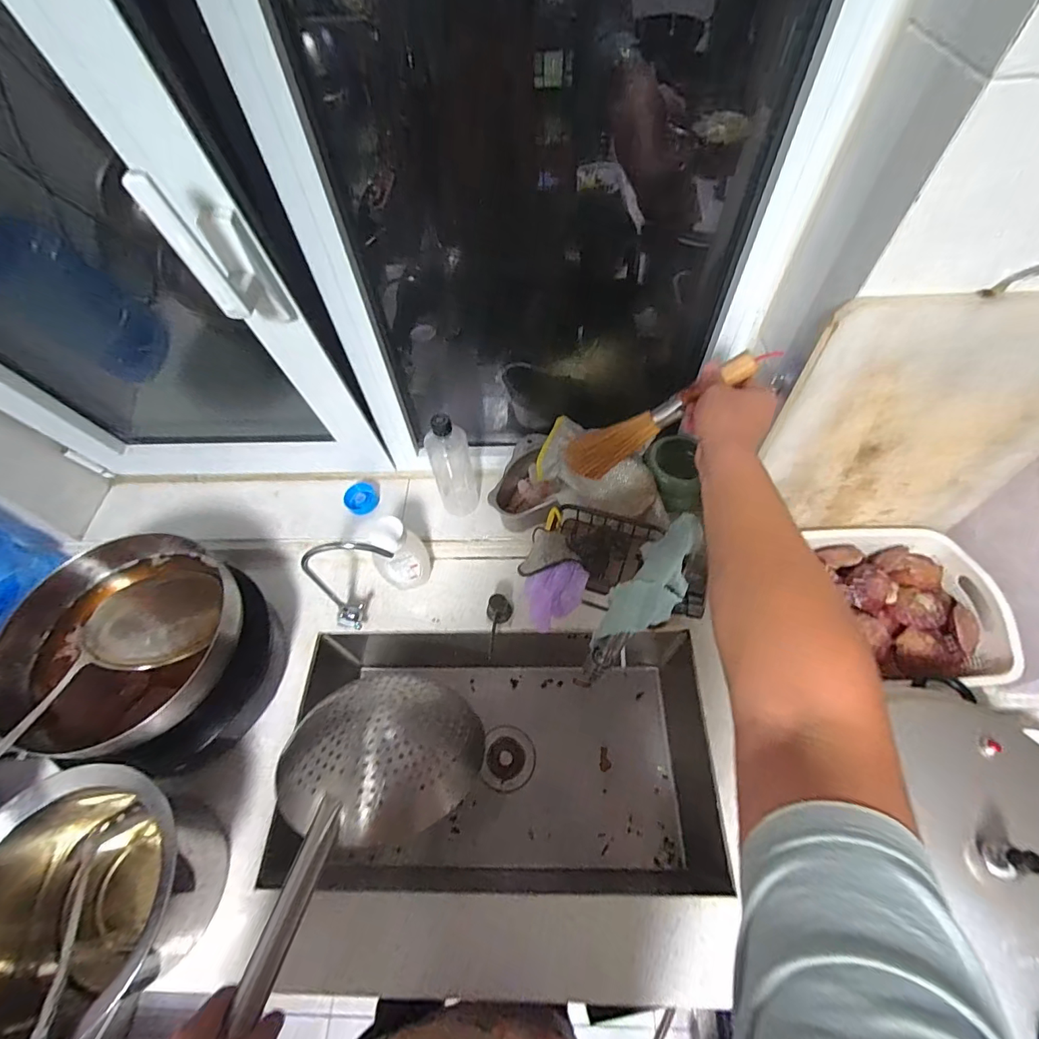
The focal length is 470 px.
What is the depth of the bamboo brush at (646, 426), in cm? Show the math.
Edge pixels: (569, 471), (748, 353)
Actual size across the line of sight ≈ 25.9 cm
Size in the image = sqrt((748 - 569)^2 + (471 - 353)^2) = 214 px
Depth = focal length * actual size / size in the image = 470 * 25.9 / 214 = 56.9 cm
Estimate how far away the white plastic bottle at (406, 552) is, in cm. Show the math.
Edge pixels: (399, 519), (399, 590)
Actual size across the line of sight ≈ 11.8 cm
Size in the image = 590 - 519 = 71 px
Depth = focal length * actual size / size in the image = 470 * 11.8 / 71 = 78.1 cm
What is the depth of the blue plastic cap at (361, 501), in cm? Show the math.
Edge pixels: (343, 498), (379, 498)
Actual size across the line of sight ≈ 6.9 cm
Size in the image = 379 - 343 = 36 px
Depth = focal length * actual size / size in the image = 470 * 6.9 / 36 = 90.1 cm
